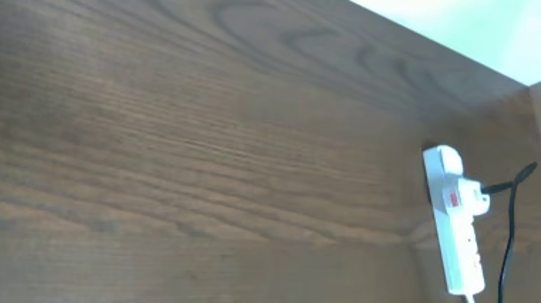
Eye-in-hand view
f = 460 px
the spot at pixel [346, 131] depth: 598 mm.
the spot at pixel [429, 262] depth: 630 mm.
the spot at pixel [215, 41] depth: 498 mm.
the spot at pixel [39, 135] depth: 344 mm.
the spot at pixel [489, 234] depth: 759 mm.
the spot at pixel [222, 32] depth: 510 mm.
